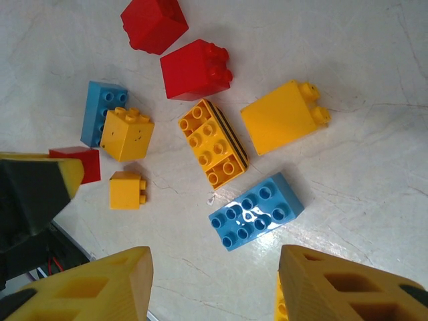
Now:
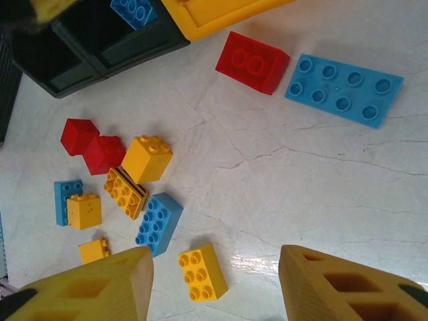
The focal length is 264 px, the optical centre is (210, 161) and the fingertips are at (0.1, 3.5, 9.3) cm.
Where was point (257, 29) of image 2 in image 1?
out of view
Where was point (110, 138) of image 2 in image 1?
[219, 50]
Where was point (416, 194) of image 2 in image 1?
out of view
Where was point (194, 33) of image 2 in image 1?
out of view
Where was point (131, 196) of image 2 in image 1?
[227, 160]
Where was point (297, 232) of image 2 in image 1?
out of view
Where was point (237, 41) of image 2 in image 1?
out of view
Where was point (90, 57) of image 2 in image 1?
out of view
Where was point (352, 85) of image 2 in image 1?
out of view
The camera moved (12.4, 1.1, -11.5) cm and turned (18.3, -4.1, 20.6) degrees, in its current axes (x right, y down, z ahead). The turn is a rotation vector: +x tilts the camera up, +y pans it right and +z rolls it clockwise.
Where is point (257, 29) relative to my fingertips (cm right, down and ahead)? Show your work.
Same point in image 1: out of view, so can't triangulate
Depth by eye ≈ 21.6 cm
Right of the camera = (x − centre x) × depth ÷ focal length = (257 − 210) × 21.6 ÷ 264 = 3.8 cm
Down from the camera = (y − centre y) × depth ÷ focal length = (29 − 161) × 21.6 ÷ 264 = -10.8 cm
Offset = (right, down, depth) − fingertips = (3.8, -10.8, 21.6) − (0.1, 3.5, 9.3) = (3.7, -14.3, 12.3) cm
If I closed now, would that point be between the fingertips? no
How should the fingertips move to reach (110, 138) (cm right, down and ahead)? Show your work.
Same point in image 1: (219, 50)
Lens distortion: small
With the camera's turn undone = (219, 50) rotated by (-18.3, 4.1, -20.6) degrees = (214, 139)
Shift in x = 214 − 110 = 104 px
Pixels from centre = 214 − 210 = 4 px
Depth = (focal length × move right − pixels from centre × move ahead) ÷ shift = (264 × 12.4 − 4 × (-11.5)) ÷ 104 = (3273.6 − (-46)) ÷ 104 = 3319.6 ÷ 104 = 31.9 cm
Right of the camera = (x − centre x) × depth ÷ focal length = (110 − 210) × 31.9 ÷ 264 = -12.1 cm
Down from the camera = (y − centre y) × depth ÷ focal length = (138 − 161) × 31.9 ÷ 264 = -2.8 cm
Offset = (right, down, depth) − fingertips = (-12.1, -2.8, 31.9) − (0.1, 3.5, 9.3) = (-12.2, -6.3, 22.6) cm
If I closed now, would that point be between the fingertips? no
